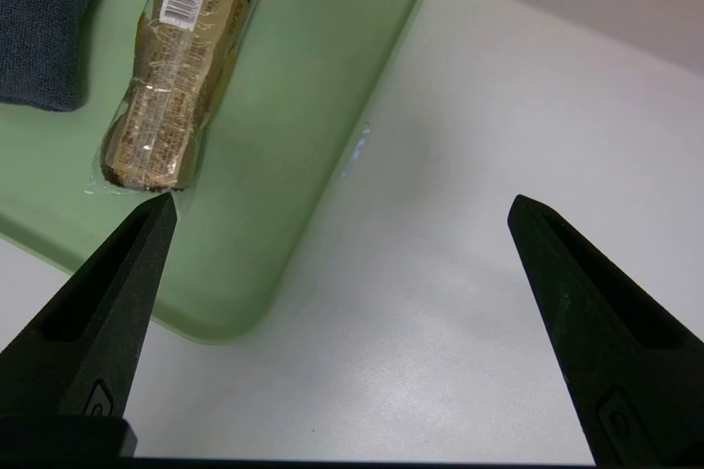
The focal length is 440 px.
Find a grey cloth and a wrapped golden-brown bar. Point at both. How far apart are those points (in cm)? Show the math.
Grey cloth: pixel (9, 44), depth ≈ 19.9 cm
Wrapped golden-brown bar: pixel (167, 98), depth ≈ 20.5 cm
Gap in the image plane ≈ 7.5 cm
Depth gap = 20.5 − 19.9 = 0.6 cm
Straight-line distance = √(gap in the image plane² + depth gap²) = √(7.5² + 0.6²) = 7.5 cm
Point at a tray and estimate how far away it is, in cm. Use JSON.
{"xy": [285, 152], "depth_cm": 23.1}
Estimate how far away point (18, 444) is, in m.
0.053
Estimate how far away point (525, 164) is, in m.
0.220
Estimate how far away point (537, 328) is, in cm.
22.0
